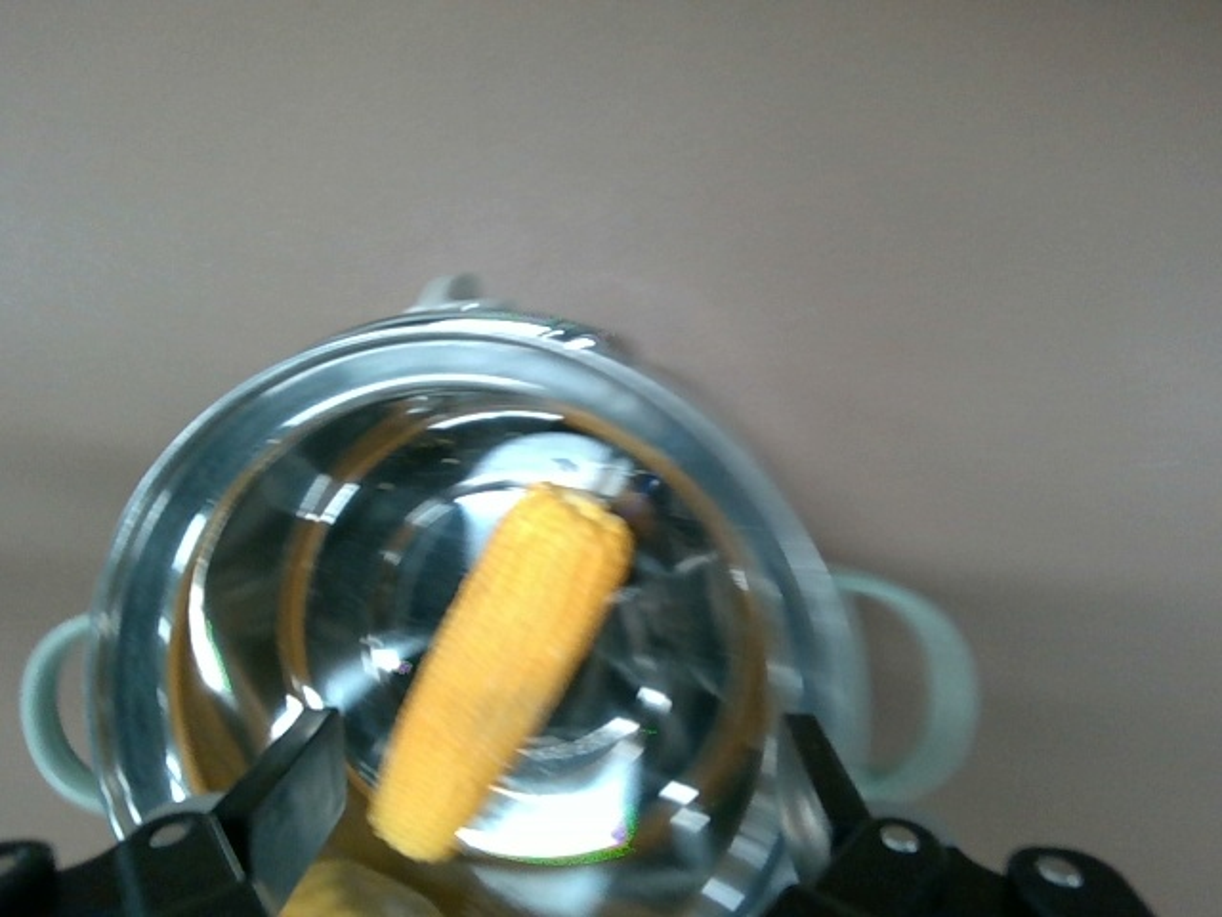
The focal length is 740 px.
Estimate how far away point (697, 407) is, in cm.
34.0
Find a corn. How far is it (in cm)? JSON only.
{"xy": [524, 619], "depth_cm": 25.1}
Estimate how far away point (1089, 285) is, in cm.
32.0
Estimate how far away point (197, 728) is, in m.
0.238
